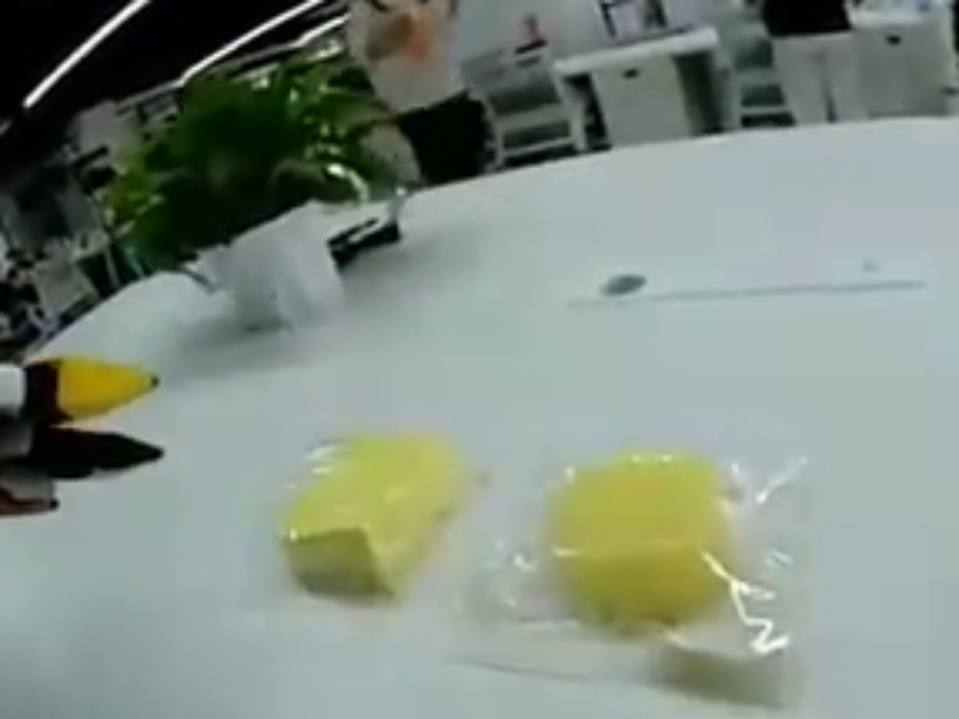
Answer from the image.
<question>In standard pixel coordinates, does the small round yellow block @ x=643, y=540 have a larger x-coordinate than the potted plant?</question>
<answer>yes</answer>
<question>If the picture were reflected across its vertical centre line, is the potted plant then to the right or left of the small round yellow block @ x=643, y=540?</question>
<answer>right</answer>
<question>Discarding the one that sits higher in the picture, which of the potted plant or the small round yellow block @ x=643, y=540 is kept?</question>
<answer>the small round yellow block</answer>
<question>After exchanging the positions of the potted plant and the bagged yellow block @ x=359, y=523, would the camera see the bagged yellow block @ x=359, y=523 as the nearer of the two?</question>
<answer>no</answer>
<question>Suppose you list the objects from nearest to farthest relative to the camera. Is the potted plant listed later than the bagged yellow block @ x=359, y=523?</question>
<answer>yes</answer>
